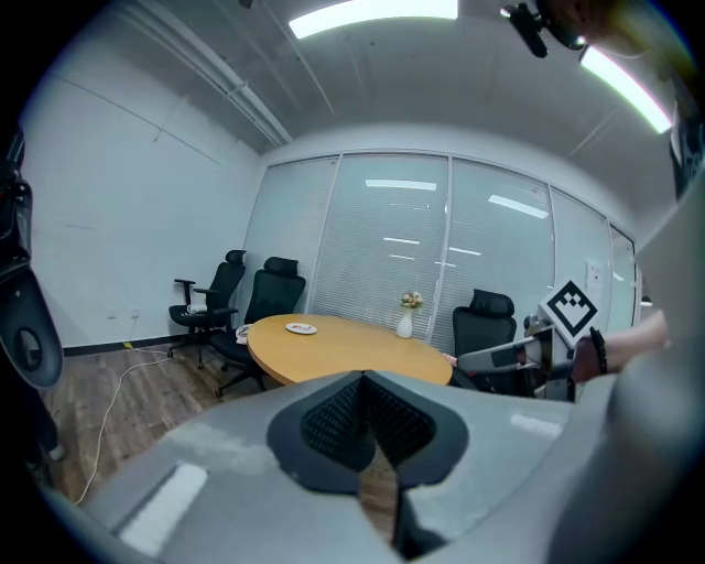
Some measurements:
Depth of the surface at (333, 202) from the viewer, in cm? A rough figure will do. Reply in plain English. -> The surface at (333, 202) sits 150cm from the camera.
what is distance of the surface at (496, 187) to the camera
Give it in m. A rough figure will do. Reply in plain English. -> The camera sees the surface at (496, 187) at a depth of 1.08m.
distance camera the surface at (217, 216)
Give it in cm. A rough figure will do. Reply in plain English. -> The surface at (217, 216) sits 154cm from the camera.
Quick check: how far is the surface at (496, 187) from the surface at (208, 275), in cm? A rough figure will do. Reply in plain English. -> From the surface at (496, 187) to the surface at (208, 275) it is 309cm.
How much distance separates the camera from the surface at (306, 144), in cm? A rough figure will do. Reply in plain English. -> From where the picture was taken, the surface at (306, 144) is about 164cm away.
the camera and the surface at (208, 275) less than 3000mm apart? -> yes
